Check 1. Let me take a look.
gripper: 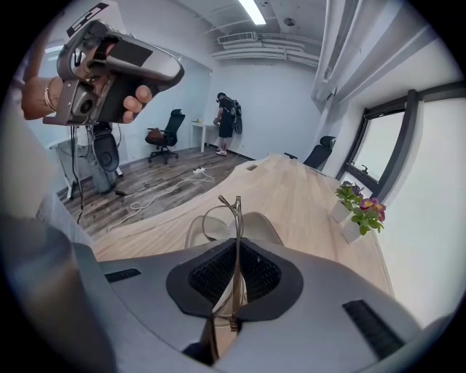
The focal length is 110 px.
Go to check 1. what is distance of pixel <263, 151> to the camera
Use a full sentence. From the lens, pixel <263, 151> is about 2.74 m away.
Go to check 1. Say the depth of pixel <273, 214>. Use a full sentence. The distance between the camera and pixel <273, 214> comes out to 0.29 m.
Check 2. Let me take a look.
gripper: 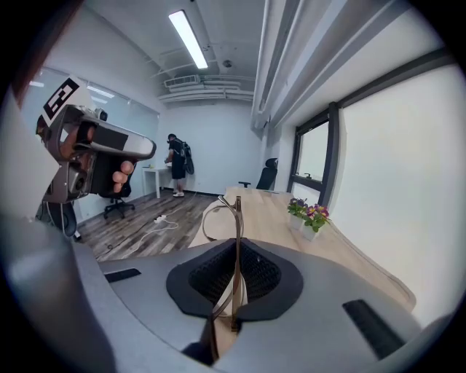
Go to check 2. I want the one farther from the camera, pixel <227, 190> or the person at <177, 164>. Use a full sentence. Comparing the person at <177, 164> and pixel <227, 190>, the more distant object is the person at <177, 164>.
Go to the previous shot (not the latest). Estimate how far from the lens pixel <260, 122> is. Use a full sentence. From where the picture was taken, pixel <260, 122> is about 2.48 m away.
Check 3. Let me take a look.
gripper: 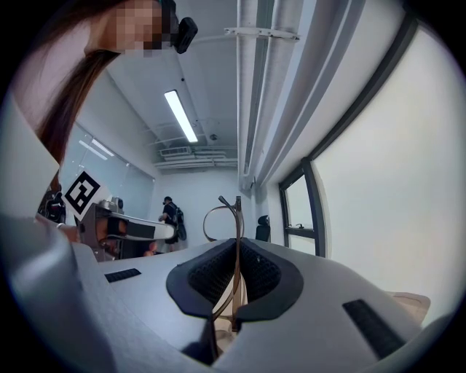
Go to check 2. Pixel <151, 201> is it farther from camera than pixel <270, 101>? yes
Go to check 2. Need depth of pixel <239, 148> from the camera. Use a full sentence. From where the picture was taken, pixel <239, 148> is about 2.76 m away.
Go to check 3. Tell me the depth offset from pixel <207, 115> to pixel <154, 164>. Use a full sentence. The difference in camera distance, pixel <154, 164> minus pixel <207, 115>, is 0.77 m.
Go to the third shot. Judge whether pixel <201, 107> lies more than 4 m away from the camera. no
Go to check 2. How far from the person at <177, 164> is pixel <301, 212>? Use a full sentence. The segment joining pixel <301, 212> and the person at <177, 164> has a length of 2.95 m.
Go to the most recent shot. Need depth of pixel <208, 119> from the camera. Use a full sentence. Pixel <208, 119> lies at roughly 2.26 m from the camera.
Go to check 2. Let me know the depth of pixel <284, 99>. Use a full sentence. The depth of pixel <284, 99> is 1.25 m.
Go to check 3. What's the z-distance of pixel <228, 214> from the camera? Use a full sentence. The distance between the lens and pixel <228, 214> is 2.89 m.
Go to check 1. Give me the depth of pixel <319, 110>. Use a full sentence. Pixel <319, 110> is at a depth of 1.75 m.
